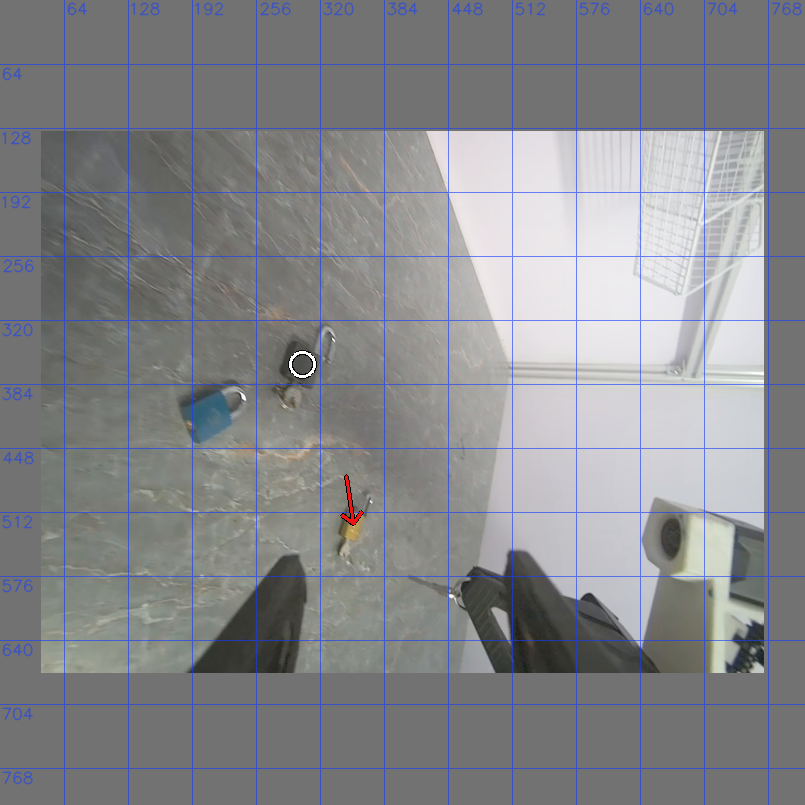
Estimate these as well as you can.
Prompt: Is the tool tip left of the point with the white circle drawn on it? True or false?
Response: False.

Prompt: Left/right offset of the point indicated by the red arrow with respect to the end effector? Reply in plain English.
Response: 0.042 m to the left, more or less.

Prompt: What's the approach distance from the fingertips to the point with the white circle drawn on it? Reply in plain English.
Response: The point with the white circle drawn on it is 0.208 m ahead.

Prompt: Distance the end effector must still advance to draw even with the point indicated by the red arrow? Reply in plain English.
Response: Approx. 0.202 m.

